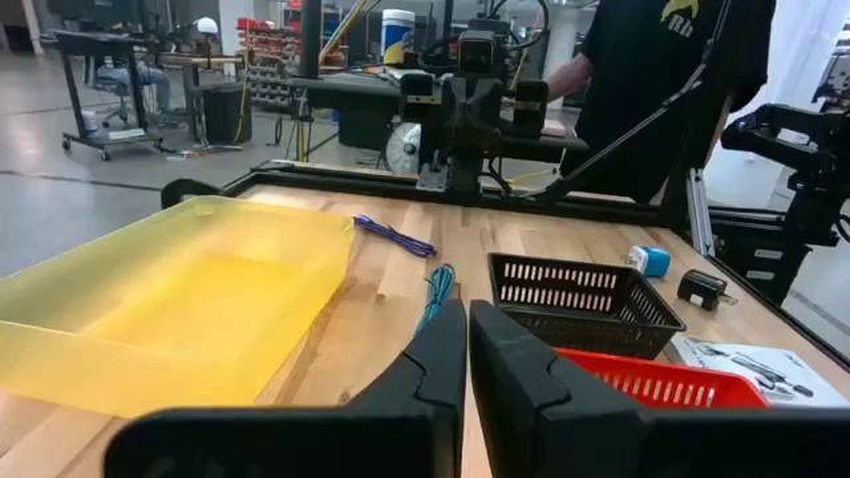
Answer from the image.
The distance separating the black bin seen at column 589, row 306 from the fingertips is 40 cm.
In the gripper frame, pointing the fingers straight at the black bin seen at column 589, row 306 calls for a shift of 16 cm to the right and 17 cm down.
